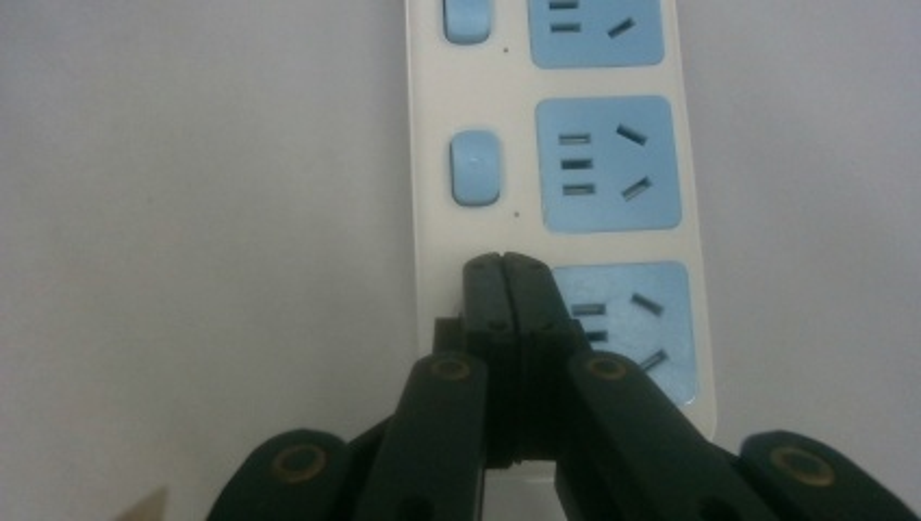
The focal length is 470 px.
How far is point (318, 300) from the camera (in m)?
0.14
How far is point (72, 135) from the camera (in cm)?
14.2
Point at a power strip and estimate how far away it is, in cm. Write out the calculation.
Location: (554, 168)
Edge pixels: (416, 224), (696, 214)
Span in the image = sqrt((696 - 416)**2 + (224 - 214)**2) = 280 px
Physical span ~ 6.9 cm
Depth = focal length * physical span / span in the image = 470 * 6.9 / 280 = 11.6 cm
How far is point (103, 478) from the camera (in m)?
0.13
